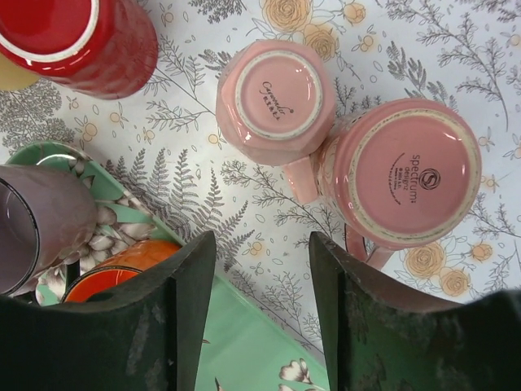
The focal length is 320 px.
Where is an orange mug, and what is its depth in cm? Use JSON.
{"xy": [145, 254], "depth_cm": 24.3}
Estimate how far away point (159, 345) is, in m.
0.07
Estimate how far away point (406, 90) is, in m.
0.28
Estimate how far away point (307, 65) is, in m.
0.17
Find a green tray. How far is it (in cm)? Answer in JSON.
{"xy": [248, 354], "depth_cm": 31.2}
